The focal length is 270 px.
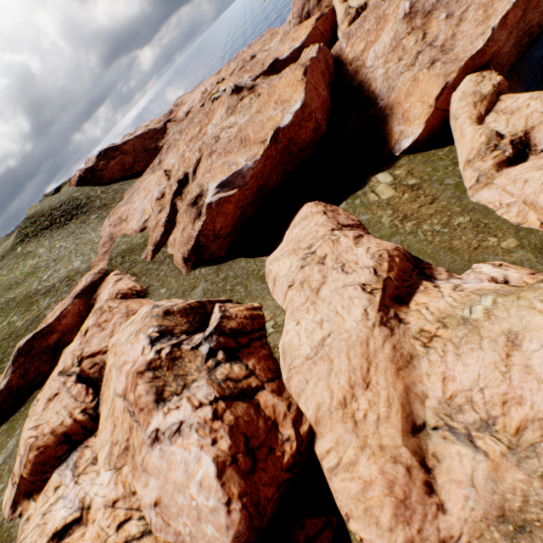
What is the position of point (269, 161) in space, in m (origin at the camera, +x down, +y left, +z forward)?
(-12.22, 0.24, 30.19)

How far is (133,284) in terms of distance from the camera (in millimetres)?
30312

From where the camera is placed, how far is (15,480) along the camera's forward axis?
17703mm

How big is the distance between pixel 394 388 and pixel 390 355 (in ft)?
5.39

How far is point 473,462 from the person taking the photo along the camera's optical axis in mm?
11008

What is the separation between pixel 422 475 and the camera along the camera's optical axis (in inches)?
461

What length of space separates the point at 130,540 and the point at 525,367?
19.1 meters

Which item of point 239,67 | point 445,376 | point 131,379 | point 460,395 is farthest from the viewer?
point 239,67

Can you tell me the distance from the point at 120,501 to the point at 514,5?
4878cm

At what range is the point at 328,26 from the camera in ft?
173

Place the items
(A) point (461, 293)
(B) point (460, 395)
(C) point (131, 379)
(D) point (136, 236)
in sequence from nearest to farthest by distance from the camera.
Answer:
(B) point (460, 395) < (A) point (461, 293) < (C) point (131, 379) < (D) point (136, 236)

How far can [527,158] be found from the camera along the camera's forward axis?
20.8 meters

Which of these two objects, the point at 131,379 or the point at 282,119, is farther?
the point at 282,119

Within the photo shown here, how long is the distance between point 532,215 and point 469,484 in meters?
17.7

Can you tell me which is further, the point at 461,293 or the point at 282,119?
the point at 282,119

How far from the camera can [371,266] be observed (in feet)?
56.6

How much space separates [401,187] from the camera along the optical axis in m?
26.5

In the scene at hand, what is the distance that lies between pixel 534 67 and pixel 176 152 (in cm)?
5062

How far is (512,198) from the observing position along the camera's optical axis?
2003 centimetres

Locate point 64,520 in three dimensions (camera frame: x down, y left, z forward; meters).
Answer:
(13.27, 11.06, 14.47)

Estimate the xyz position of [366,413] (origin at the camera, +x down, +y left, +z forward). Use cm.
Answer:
(692, -464, 1321)

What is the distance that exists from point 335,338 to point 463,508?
27.6ft
